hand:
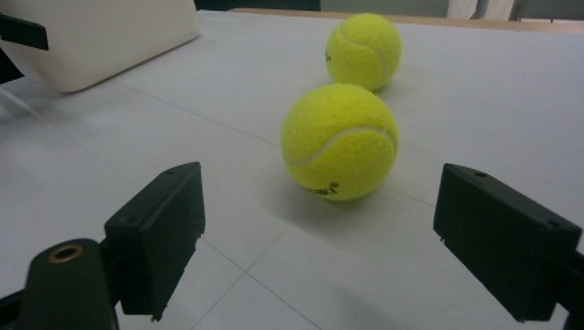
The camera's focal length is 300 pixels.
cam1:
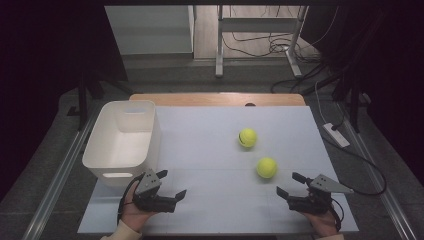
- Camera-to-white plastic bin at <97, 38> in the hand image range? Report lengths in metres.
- 0.370 m
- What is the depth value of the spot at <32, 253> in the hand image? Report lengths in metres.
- 0.188 m
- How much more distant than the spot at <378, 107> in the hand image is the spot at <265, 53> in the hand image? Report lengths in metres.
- 0.244 m
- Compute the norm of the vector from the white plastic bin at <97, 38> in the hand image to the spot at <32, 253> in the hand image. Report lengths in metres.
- 0.293 m
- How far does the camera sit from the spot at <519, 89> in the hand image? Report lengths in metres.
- 0.248 m
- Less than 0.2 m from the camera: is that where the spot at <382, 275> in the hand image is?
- yes
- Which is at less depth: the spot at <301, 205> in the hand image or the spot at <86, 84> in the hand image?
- the spot at <301, 205> in the hand image
